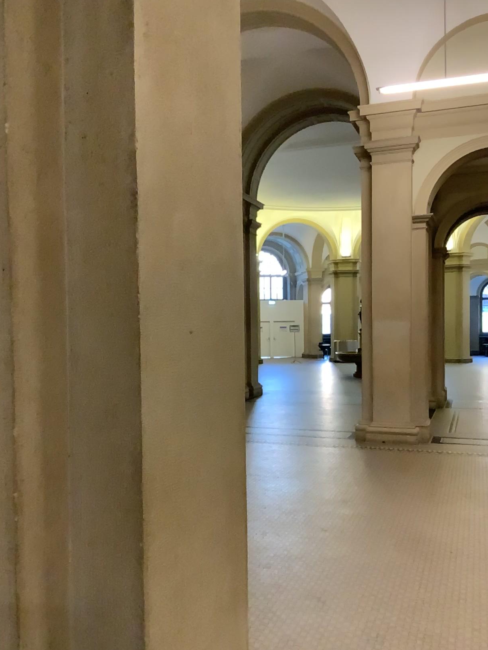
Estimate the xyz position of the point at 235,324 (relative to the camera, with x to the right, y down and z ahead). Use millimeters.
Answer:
(-25, -1, 1867)

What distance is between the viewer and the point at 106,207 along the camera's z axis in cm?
138

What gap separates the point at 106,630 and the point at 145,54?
1.27m

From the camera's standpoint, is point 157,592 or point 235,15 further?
point 235,15

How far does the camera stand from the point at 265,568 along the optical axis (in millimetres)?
4242

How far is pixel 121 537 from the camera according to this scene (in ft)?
4.55

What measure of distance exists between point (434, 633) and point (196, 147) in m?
2.92

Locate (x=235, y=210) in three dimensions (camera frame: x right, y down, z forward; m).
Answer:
(-0.02, -0.33, 1.86)

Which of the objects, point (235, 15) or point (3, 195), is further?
point (235, 15)

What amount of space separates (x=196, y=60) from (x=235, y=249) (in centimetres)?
51

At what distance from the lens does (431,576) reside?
4.09 meters

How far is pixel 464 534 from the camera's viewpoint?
4.78 m

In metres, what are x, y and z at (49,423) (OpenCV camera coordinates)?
(-0.42, 0.21, 1.36)

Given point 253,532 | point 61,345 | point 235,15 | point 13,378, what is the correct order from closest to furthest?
1. point 13,378
2. point 61,345
3. point 235,15
4. point 253,532

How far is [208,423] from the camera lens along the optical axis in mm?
1715

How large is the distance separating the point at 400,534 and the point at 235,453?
3.38 meters

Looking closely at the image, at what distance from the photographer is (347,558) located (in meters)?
4.39

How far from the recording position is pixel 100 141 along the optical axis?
138 centimetres

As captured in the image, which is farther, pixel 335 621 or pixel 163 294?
pixel 335 621

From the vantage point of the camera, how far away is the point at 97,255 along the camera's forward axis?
4.51 ft

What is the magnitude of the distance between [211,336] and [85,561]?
0.65m

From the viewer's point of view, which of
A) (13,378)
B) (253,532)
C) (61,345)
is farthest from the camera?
(253,532)

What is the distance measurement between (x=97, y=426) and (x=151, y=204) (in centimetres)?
50
